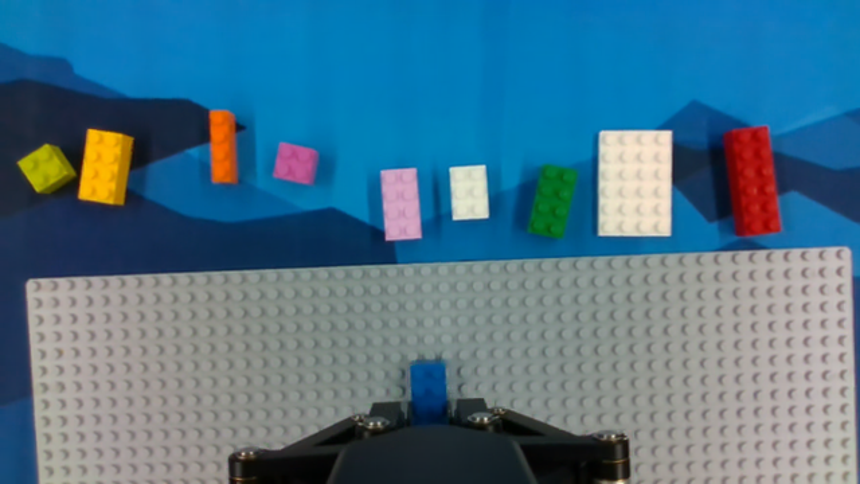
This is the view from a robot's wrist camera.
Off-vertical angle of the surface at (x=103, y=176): 87 deg
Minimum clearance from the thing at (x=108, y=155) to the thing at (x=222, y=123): 37 mm
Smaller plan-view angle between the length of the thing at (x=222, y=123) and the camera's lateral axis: 90 deg
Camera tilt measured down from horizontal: 89 deg
